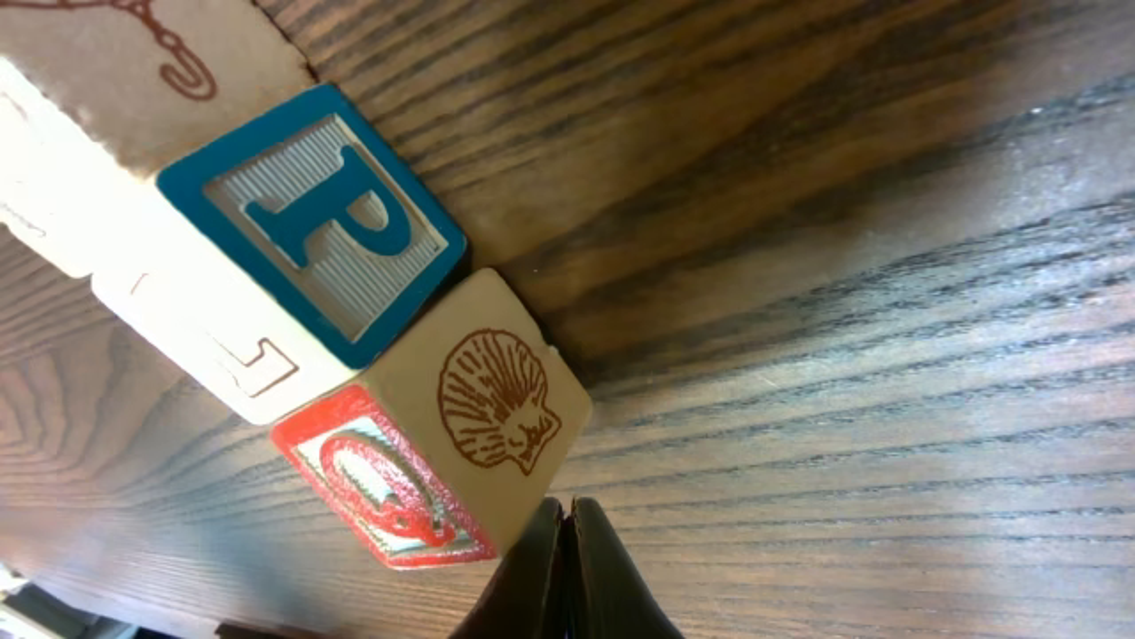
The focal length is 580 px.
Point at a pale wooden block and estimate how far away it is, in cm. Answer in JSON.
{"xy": [428, 449], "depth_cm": 7.4}
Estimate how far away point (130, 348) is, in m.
0.153
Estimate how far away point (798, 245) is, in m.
0.071
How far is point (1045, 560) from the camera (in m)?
0.090
